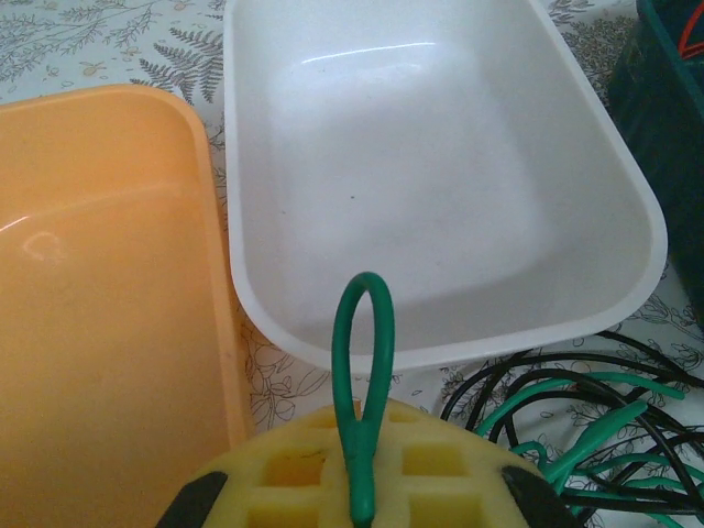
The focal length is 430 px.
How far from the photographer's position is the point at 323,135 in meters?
0.264

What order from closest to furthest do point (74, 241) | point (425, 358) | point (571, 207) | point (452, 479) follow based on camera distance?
point (452, 479) → point (425, 358) → point (571, 207) → point (74, 241)

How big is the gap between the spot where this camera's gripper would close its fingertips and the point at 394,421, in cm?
1.7

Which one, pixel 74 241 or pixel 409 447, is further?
pixel 74 241

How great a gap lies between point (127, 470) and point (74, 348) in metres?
0.067

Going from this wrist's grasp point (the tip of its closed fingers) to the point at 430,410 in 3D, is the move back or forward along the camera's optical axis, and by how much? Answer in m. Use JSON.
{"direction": "forward", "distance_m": 0.099}

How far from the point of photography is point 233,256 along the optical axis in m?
0.157

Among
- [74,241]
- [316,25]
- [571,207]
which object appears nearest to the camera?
[571,207]

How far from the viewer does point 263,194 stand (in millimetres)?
217

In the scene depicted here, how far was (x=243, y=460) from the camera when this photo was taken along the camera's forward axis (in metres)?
0.068

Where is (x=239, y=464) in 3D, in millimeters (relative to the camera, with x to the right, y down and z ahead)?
(-18, 31, 67)

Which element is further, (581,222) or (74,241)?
(74,241)

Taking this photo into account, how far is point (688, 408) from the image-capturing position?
189 millimetres

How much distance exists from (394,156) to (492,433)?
15.9cm

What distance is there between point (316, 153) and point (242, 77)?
6.1 cm

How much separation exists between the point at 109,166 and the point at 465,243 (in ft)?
0.643

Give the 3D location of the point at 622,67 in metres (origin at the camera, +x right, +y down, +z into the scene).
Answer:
(0.153, -0.113, 0.243)

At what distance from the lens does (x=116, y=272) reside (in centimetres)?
22.6

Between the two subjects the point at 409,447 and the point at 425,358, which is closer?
the point at 409,447

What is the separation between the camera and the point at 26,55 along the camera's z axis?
316 millimetres

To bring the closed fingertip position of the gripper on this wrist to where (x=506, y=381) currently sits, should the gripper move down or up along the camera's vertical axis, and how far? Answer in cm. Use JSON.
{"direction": "down", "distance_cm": 1.9}

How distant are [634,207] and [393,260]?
10.9cm

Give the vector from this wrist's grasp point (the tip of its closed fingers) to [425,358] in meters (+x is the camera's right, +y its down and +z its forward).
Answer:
(0.021, -0.004, 0.046)

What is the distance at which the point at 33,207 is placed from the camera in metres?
0.234

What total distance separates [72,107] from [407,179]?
0.566ft

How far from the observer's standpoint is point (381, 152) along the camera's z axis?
0.257 meters

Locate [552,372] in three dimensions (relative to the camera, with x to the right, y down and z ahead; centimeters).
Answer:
(8.7, 4.8, 18.9)
